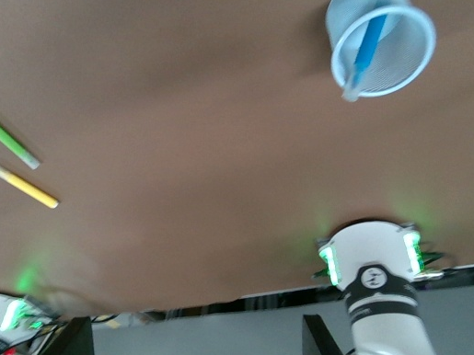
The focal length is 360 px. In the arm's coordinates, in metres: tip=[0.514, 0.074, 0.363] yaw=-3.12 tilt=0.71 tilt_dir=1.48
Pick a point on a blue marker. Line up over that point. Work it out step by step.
Blue marker: pixel (365, 51)
Where the gripper would land: (236, 13)
Offset right in the image ≈ 0.134 m
Offset up in the image ≈ -0.006 m
Image right, in the arm's axes = (cos(yaw), sin(yaw)) = (cos(-3.12), sin(-3.12)) = (-1.000, -0.022)
Image up, in the arm's axes = (-sin(yaw), cos(yaw)) = (0.022, -1.000)
Move = offset right × image right + offset up × image up = 0.134 × (-1.000, -0.022) + (-0.006) × (0.022, -1.000) = (-0.134, 0.003) m
Goal = tip + move = (0.514, 0.074) + (-0.134, 0.003) = (0.380, 0.077) m
Length of the move = √((-0.134)² + 0.003²) = 0.134 m
Lined up before moving (within 0.02 m)? 0.134 ≥ 0.02, so no
